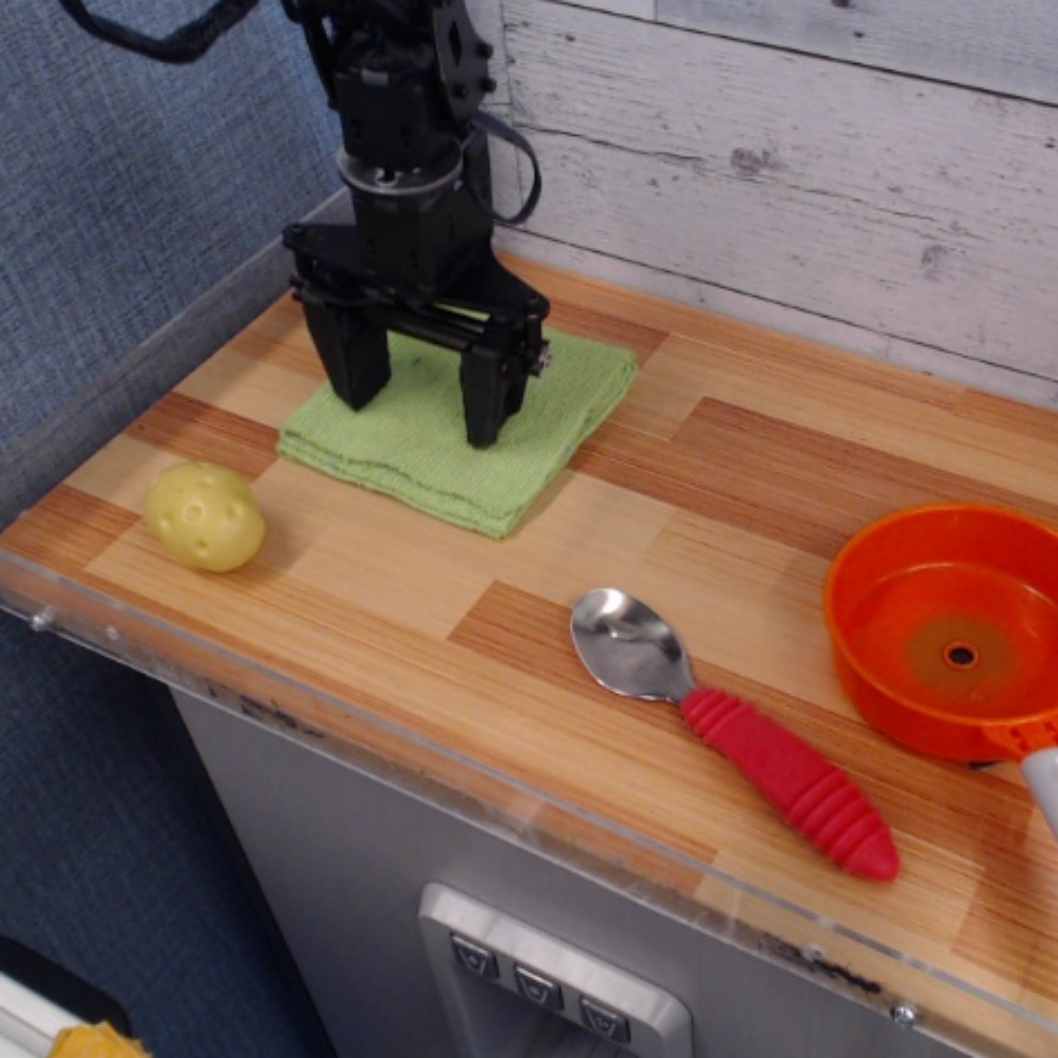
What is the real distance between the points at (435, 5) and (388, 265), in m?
0.099
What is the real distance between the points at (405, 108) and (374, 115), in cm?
1.1
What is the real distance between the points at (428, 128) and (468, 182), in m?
0.041
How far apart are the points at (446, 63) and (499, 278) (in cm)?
8.5
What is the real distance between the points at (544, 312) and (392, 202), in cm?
6.1
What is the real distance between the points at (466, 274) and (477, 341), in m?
0.024
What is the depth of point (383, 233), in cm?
45.1
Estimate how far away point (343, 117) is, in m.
0.421
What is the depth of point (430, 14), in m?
0.389
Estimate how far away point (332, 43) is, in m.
0.422
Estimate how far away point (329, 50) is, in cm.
41.9
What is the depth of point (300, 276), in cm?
49.5
